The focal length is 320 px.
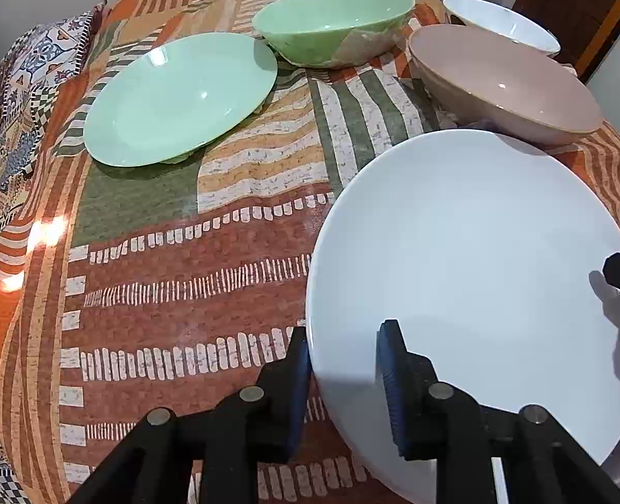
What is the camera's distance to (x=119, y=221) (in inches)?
7.28

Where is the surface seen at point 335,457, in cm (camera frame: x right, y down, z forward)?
(0.8, 9.0, 11.7)

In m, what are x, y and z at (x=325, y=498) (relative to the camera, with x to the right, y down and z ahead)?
(0.003, 0.107, 0.107)

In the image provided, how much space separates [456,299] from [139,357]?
0.540 ft

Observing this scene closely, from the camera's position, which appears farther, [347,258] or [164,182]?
[164,182]

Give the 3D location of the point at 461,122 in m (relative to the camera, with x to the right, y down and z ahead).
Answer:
(0.094, -0.083, 0.172)

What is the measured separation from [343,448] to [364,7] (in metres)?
0.35

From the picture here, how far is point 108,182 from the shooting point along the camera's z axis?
201 mm

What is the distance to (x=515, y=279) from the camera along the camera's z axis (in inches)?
5.34

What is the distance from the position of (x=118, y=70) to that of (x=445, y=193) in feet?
1.24

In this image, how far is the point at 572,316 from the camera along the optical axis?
0.12 meters

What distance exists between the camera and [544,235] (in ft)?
0.46

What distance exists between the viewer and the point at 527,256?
13.9 centimetres

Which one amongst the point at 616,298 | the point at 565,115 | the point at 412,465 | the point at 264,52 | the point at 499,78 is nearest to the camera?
the point at 412,465

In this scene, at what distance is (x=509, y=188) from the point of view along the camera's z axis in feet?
0.48

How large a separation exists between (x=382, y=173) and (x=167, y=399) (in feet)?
0.51

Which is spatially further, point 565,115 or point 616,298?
point 565,115

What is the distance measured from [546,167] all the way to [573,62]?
2030 mm

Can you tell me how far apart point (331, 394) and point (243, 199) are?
12.0 cm

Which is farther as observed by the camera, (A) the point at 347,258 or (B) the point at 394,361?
(A) the point at 347,258

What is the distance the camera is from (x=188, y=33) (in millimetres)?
299

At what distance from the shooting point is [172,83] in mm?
249

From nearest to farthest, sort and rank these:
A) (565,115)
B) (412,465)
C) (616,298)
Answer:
(412,465) < (616,298) < (565,115)
